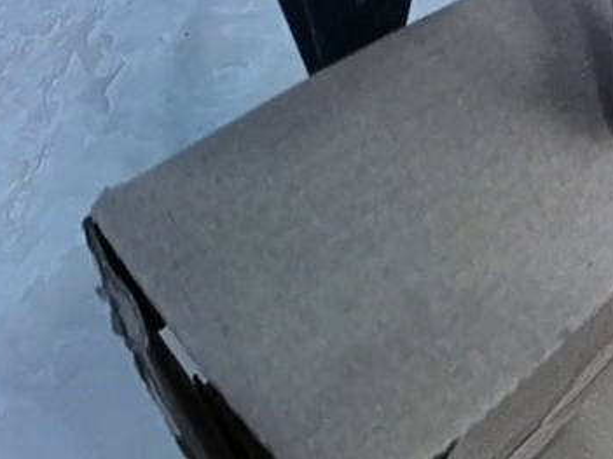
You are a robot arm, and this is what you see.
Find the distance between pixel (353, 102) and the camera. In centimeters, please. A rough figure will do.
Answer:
The camera is 7 cm from pixel (353, 102).
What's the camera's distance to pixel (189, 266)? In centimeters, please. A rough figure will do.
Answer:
Pixel (189, 266) sits about 6 cm away.
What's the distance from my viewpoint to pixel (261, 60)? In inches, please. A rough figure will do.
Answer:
I'd estimate 9 in.
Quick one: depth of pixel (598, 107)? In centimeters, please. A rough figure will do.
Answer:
Its depth is about 7 cm.
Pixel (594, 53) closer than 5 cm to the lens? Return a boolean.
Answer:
False
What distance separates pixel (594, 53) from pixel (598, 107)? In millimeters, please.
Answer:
Approximately 11 mm.
